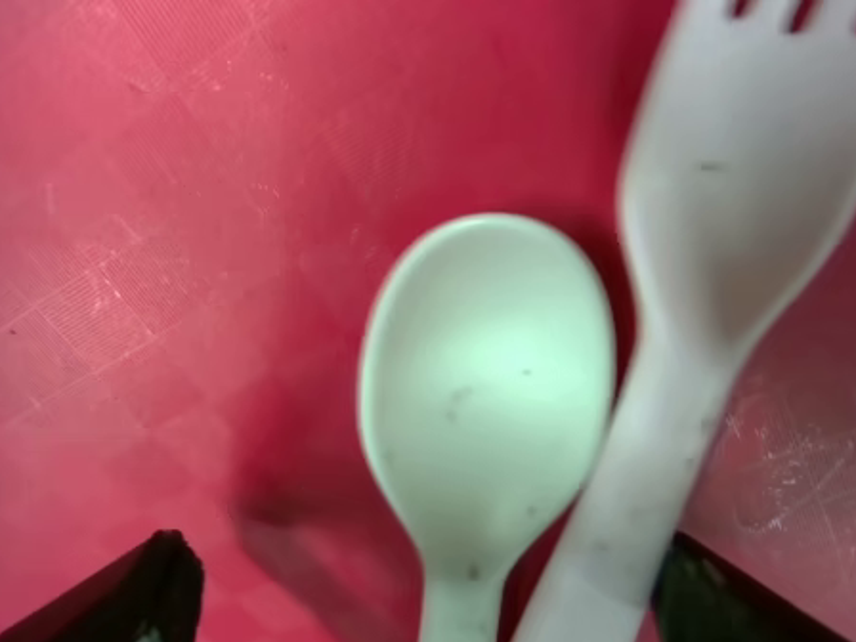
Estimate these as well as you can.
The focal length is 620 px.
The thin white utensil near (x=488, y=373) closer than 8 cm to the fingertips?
Yes

